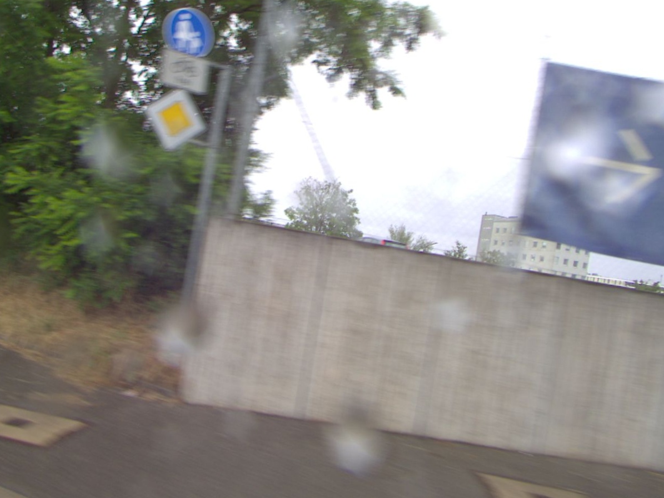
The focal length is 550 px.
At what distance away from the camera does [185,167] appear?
202 inches

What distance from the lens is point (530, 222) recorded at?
4.81 meters

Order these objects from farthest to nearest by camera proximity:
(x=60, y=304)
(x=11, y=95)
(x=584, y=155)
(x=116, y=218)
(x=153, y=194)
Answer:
(x=11, y=95), (x=60, y=304), (x=153, y=194), (x=116, y=218), (x=584, y=155)

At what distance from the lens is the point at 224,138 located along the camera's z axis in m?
7.35

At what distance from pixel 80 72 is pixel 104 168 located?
1218mm

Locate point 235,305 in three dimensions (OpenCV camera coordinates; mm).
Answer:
(-811, 453, 4498)

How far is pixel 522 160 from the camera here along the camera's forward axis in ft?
15.8

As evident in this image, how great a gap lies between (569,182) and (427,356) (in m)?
1.86

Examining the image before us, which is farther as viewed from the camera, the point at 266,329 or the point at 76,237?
the point at 76,237

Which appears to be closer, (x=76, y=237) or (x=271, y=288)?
(x=271, y=288)

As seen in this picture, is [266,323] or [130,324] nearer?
[266,323]

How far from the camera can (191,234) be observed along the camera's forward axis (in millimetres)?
5906

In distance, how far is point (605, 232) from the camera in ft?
15.9

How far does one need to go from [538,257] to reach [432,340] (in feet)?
3.84

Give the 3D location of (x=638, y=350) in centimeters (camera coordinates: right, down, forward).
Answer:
(252, 81, 478)

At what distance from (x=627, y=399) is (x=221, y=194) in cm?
443

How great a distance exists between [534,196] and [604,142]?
774 millimetres

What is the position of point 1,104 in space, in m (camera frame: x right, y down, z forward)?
(-4.88, -2.05, 7.69)

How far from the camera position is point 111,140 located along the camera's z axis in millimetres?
5461

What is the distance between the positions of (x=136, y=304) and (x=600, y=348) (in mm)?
4682

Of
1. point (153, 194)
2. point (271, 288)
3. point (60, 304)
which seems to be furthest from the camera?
point (60, 304)

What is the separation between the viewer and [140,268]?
19.8 ft

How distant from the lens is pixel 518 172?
4802 mm
